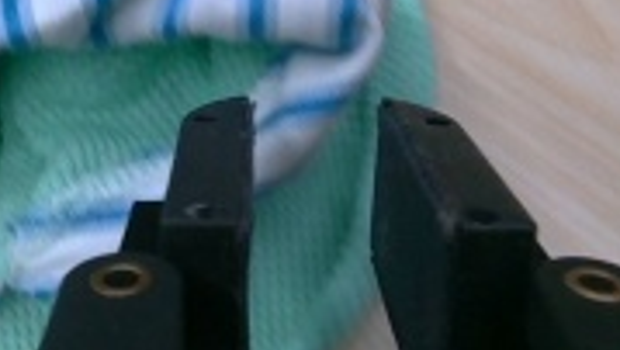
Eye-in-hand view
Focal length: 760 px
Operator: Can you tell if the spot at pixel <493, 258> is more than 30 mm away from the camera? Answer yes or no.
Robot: Yes
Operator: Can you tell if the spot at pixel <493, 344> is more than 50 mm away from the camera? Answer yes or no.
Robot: Yes
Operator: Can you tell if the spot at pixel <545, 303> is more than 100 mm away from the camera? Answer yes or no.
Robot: No
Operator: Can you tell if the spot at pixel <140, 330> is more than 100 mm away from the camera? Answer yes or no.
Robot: No
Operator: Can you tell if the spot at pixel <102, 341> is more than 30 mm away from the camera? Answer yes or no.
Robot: Yes
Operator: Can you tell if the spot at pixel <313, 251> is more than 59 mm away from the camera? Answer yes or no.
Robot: Yes
